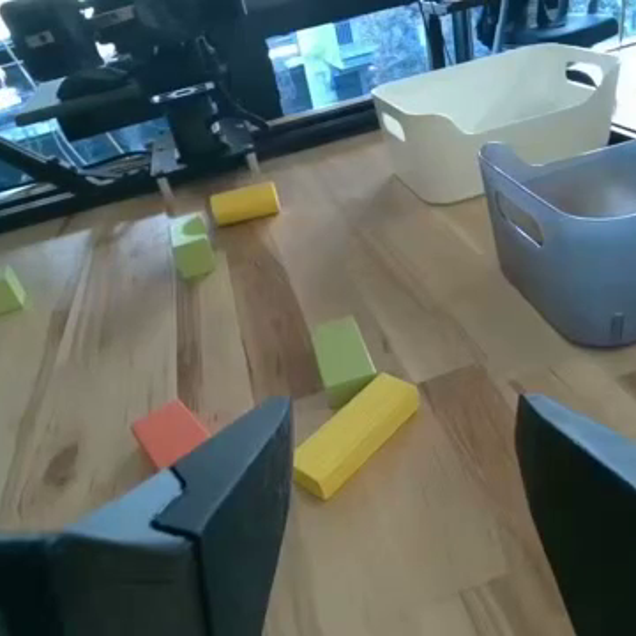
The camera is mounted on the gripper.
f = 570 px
Depth reading at the yellow block seen at [364, 424], in cm? Spell it out. -> twenty-eight centimetres
Depth reading at the red block seen at [172, 433], in cm? Spell it out. -> thirty centimetres
To grab the red block seen at [172, 433], do I steer left or right? -> left
Calculate the end-effector-frame translation, excluding approach, that aligns the gripper with the yellow block seen at [364, 424]. Measure in cm. Spell it out. -> left: one centimetre and down: nine centimetres
